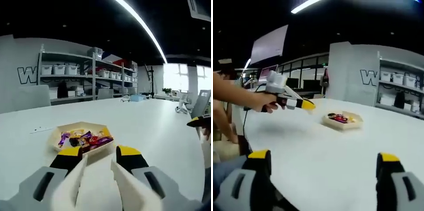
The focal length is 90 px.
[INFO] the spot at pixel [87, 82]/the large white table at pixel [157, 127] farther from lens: spot at pixel [87, 82]
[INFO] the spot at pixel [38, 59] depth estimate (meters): 1.74
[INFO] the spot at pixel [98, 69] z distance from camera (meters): 3.33
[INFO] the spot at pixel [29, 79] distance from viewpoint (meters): 1.68
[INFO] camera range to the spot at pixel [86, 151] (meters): 0.20
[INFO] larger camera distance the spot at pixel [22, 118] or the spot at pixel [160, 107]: spot at pixel [160, 107]
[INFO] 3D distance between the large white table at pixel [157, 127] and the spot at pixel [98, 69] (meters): 3.32
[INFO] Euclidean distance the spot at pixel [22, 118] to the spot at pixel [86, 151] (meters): 0.57
